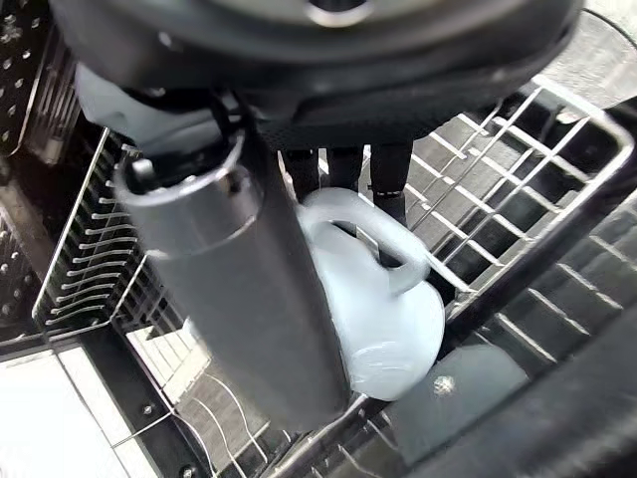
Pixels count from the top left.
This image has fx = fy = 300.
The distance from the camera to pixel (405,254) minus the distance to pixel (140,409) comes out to -26.3 cm.
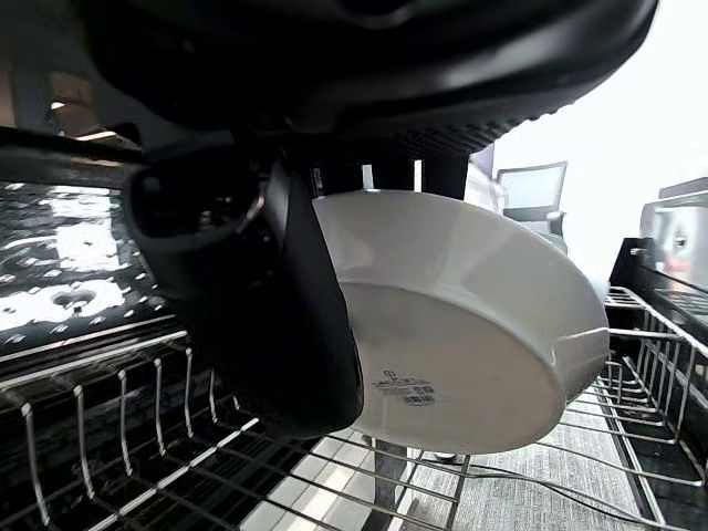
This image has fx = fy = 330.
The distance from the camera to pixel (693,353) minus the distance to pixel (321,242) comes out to 22.1 cm.
